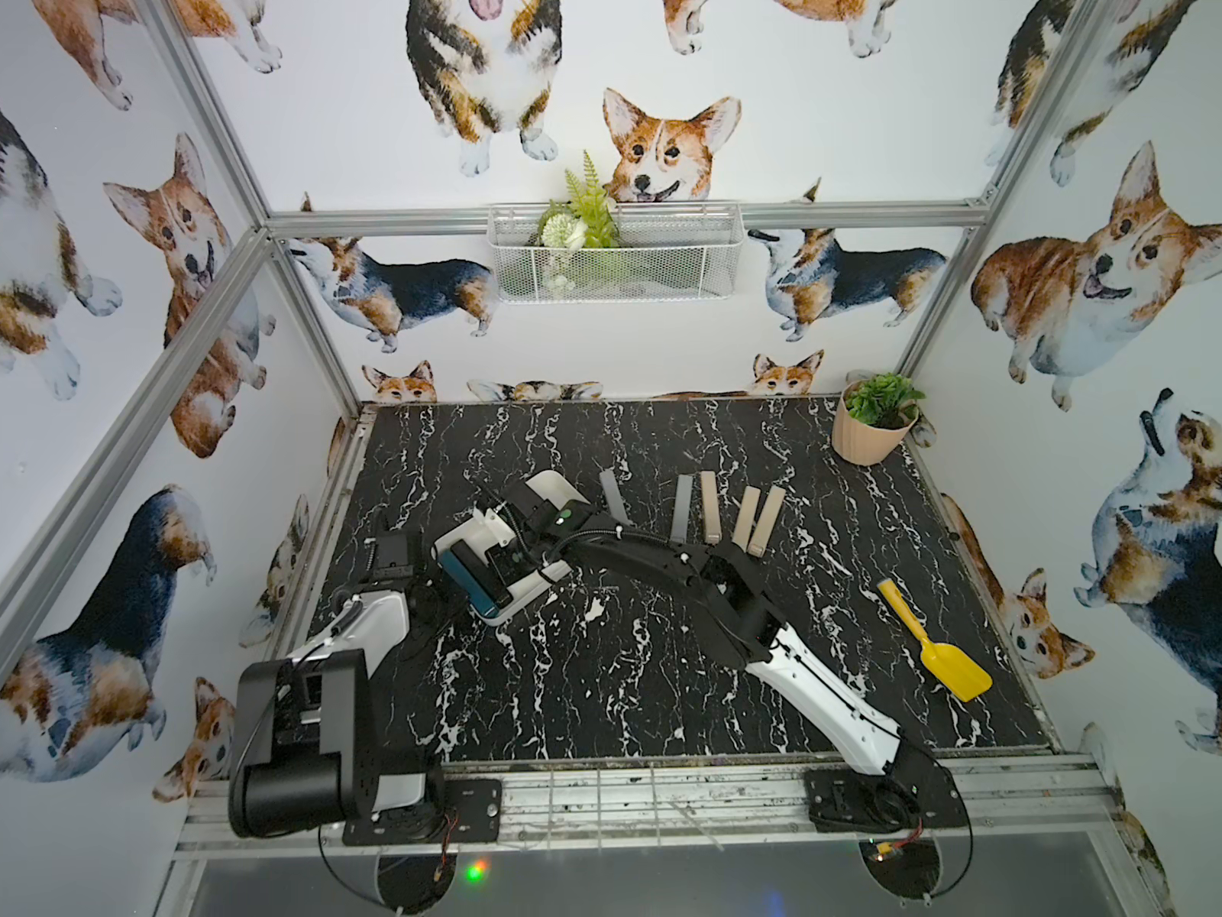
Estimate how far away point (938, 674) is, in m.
0.851
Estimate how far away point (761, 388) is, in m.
1.274
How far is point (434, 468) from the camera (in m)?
1.131
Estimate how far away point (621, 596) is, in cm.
95.3
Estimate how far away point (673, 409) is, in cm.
123.6
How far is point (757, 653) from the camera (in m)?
0.644
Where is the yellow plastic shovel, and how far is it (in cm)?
(943, 659), 88.1 cm
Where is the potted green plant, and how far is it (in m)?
(875, 414), 1.032 m
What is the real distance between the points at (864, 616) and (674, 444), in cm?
46.7
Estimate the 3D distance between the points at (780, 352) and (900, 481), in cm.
34.7
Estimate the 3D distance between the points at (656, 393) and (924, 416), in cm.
56.0
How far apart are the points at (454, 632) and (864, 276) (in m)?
0.968
